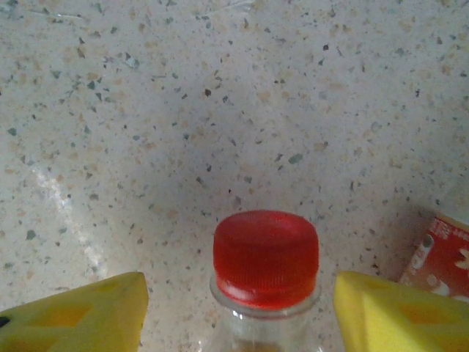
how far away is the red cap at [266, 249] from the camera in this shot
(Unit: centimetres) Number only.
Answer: 7.2
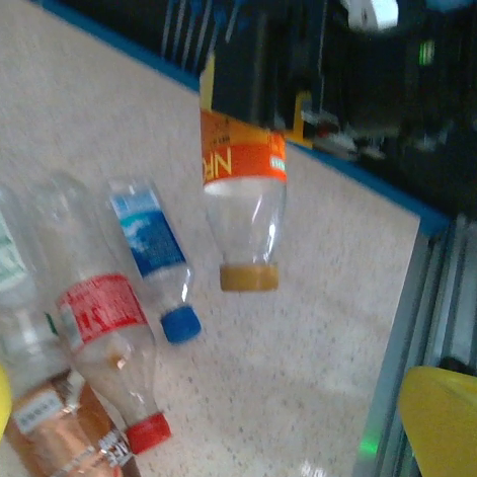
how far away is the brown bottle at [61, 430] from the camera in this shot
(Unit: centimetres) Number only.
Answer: 24.5
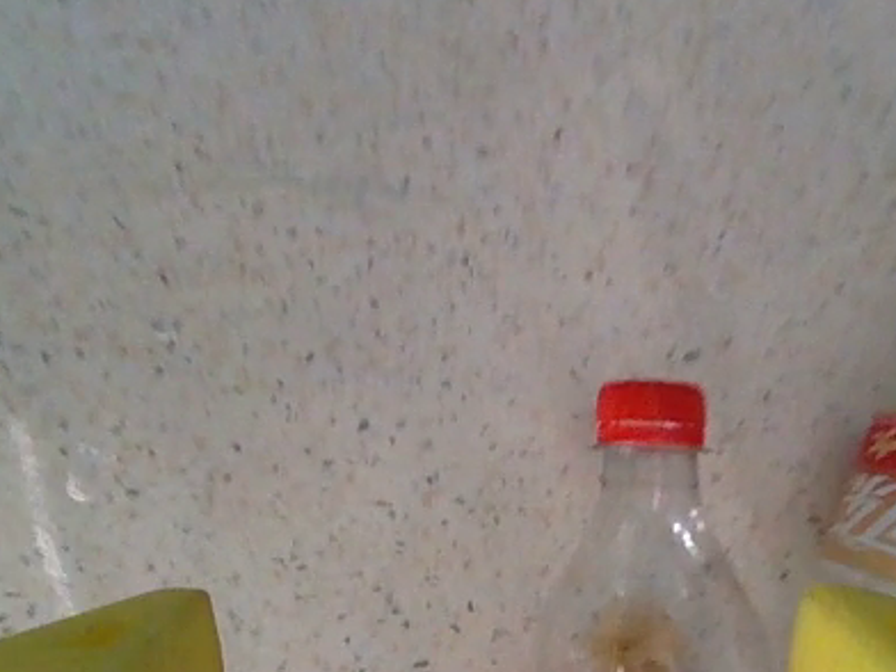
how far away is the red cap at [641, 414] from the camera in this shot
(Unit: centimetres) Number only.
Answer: 23.5
